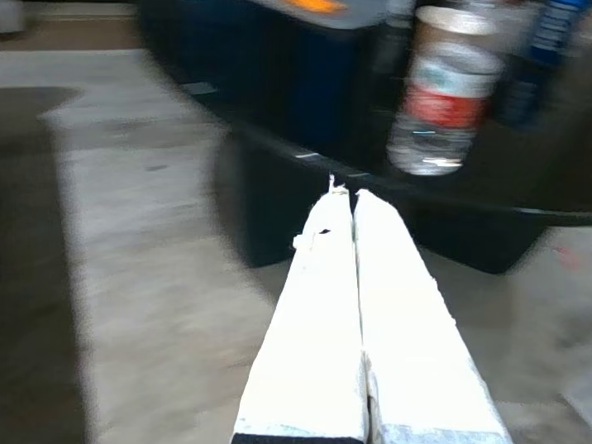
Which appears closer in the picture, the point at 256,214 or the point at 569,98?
the point at 569,98

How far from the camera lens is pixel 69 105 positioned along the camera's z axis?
1327mm

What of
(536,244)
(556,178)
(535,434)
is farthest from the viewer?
(536,244)

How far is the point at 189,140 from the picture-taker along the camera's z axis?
130.0 cm

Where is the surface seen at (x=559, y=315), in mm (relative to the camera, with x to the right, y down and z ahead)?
(522, 186, 1050)

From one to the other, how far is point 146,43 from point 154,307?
44.2 centimetres

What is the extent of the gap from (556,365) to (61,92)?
1.281 metres

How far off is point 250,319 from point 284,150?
0.450 meters

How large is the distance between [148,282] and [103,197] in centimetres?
25.4

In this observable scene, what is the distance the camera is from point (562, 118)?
28.16 inches

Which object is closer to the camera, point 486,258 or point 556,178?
point 556,178

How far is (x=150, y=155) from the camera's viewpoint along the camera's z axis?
1.230 metres

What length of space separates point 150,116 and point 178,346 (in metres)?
0.696

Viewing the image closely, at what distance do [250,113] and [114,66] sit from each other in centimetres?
107.5

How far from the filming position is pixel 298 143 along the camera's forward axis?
56.1cm

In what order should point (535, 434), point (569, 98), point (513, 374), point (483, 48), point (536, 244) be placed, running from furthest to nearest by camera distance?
point (536, 244) > point (513, 374) > point (535, 434) > point (569, 98) > point (483, 48)

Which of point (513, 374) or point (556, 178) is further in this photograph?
point (513, 374)

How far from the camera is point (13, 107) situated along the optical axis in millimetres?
1279

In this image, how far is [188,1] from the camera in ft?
2.645

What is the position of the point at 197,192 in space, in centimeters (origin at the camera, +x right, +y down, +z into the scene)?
(-21.3, -6.2, 116.1)

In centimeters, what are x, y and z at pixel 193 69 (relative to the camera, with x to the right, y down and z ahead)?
(-12.4, -18.3, 64.9)

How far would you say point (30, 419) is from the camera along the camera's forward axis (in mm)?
735

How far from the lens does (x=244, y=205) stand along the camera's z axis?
88.8 centimetres
